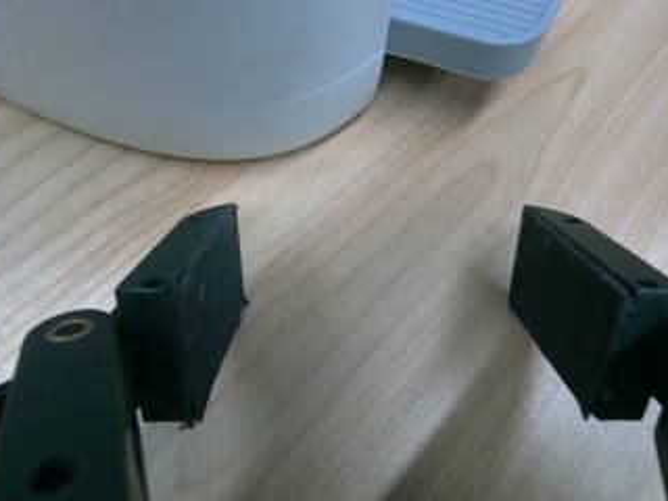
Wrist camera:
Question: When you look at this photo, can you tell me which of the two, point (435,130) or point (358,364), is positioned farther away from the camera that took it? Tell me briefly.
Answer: Point (435,130) is more distant.

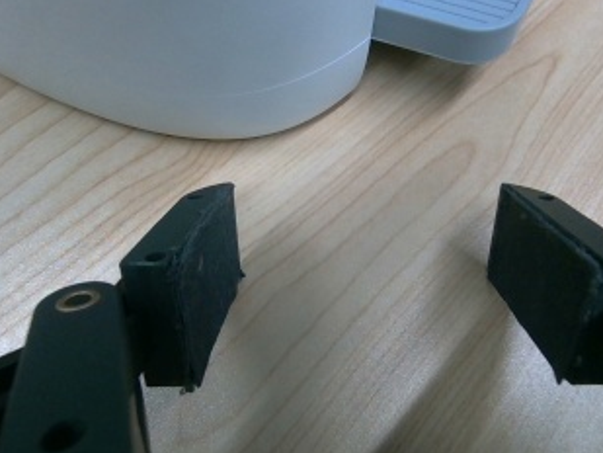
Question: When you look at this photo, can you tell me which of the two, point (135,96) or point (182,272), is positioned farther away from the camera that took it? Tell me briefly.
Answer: Point (135,96) is more distant.

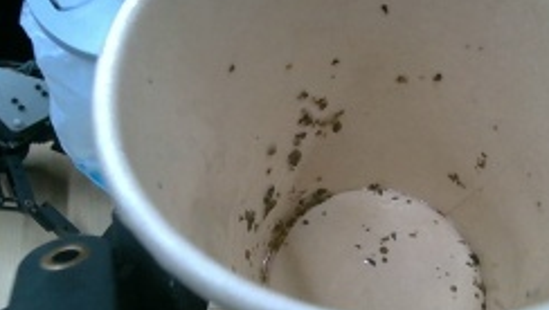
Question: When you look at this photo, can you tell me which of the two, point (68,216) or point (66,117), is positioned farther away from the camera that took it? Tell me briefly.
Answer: Point (68,216) is more distant.

